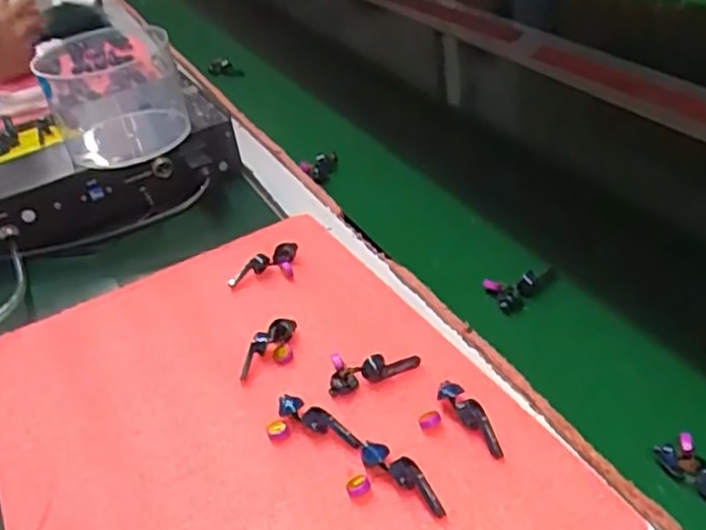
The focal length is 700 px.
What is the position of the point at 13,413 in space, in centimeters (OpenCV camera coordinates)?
(-20.9, 9.2, 43.0)

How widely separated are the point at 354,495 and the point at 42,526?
16.4 cm

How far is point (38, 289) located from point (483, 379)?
1.203ft

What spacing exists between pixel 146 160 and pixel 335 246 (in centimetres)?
18.3

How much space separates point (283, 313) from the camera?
46.4cm

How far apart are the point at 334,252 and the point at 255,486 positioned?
0.213 m

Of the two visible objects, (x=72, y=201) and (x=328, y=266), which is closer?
(x=328, y=266)

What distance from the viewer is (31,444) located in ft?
1.337

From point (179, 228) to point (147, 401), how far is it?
199 millimetres

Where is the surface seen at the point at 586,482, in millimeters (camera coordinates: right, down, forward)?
(111, 104, 338)

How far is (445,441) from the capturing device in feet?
1.201

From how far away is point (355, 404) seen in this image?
0.396 m

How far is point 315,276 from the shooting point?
500 millimetres

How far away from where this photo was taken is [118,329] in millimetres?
483

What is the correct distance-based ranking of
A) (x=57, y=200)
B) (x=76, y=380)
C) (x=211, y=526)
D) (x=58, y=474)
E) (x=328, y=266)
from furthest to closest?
(x=57, y=200), (x=328, y=266), (x=76, y=380), (x=58, y=474), (x=211, y=526)

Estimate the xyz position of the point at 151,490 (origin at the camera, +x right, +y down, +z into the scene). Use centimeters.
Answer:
(-10.6, 11.9, 36.8)

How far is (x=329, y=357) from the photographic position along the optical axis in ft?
1.359

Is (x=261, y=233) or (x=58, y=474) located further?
(x=261, y=233)

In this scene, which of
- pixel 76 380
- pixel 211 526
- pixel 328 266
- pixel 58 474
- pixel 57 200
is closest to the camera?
pixel 211 526

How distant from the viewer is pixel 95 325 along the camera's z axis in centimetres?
49.1

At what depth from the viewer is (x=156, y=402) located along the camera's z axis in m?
0.420

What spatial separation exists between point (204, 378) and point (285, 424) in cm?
7.3

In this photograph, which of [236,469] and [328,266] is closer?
[236,469]
